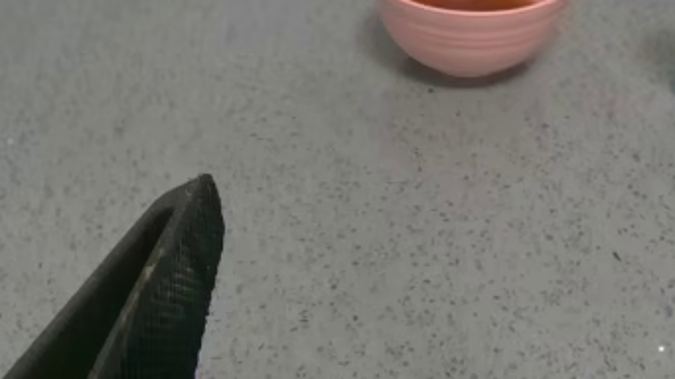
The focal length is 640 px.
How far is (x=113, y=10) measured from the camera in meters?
0.596

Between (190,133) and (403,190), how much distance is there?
0.518 ft

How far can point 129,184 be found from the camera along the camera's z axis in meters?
0.417

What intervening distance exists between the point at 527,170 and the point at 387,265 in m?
0.117

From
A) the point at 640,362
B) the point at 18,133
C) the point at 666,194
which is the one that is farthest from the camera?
the point at 18,133

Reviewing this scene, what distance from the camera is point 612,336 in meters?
0.300

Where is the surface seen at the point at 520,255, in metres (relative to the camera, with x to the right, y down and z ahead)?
(0.102, 0.037, 0.345)

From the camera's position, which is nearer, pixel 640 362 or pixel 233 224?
pixel 640 362

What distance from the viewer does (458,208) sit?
14.79 inches

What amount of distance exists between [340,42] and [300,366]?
0.992ft

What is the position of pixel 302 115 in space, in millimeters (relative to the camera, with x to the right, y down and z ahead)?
(-22, -52, 457)

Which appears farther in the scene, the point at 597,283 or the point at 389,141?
the point at 389,141

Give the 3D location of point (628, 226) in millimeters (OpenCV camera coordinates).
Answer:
(169, 21, 352)

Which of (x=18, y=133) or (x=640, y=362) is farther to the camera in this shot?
(x=18, y=133)

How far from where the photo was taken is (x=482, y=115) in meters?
0.441

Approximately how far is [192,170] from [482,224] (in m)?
0.187

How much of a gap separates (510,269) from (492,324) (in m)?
0.039

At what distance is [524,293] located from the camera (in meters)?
0.326

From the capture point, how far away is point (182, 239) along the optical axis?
0.104m

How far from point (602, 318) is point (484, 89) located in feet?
0.689

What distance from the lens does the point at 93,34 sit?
0.567 m

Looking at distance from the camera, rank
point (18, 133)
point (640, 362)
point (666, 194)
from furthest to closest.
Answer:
point (18, 133) > point (666, 194) > point (640, 362)

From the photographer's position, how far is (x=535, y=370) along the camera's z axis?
0.291m
